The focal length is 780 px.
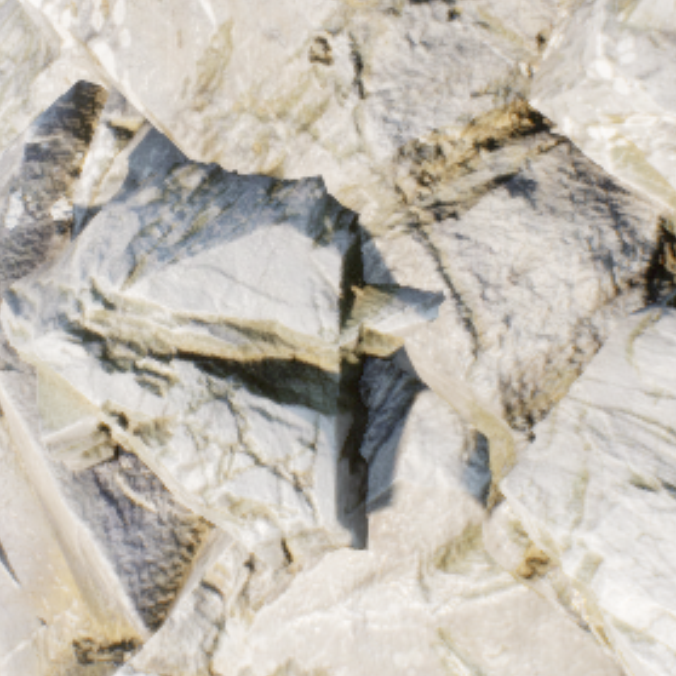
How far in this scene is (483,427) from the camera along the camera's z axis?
10.4 metres

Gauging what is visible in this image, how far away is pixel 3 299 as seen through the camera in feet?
42.5

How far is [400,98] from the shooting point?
9911 mm

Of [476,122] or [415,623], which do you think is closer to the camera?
[476,122]

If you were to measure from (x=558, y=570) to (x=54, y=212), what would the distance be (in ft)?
31.0

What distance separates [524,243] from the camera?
32.1 ft

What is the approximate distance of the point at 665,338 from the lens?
942cm

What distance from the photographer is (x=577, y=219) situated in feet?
31.6

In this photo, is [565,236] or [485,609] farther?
[485,609]

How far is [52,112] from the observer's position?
13.2 meters

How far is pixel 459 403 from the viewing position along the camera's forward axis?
10466mm

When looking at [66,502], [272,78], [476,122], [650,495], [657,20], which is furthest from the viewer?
[66,502]

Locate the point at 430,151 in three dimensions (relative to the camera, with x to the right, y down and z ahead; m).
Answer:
(1.13, -2.43, 10.04)

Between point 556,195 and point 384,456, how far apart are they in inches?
158

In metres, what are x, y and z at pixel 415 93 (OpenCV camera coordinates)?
(0.95, -3.15, 9.87)

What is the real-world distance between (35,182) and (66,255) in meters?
1.94

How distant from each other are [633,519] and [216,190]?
6.61 m

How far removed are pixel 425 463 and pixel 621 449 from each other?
7.80ft

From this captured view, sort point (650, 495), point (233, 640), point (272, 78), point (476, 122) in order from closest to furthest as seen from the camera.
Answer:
point (650, 495)
point (476, 122)
point (272, 78)
point (233, 640)

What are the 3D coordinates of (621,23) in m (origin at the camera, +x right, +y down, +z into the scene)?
(2.82, -3.23, 8.10)

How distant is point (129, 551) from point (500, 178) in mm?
7861

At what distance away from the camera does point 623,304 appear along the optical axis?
9.60 m

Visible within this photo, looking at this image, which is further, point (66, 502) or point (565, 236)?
point (66, 502)
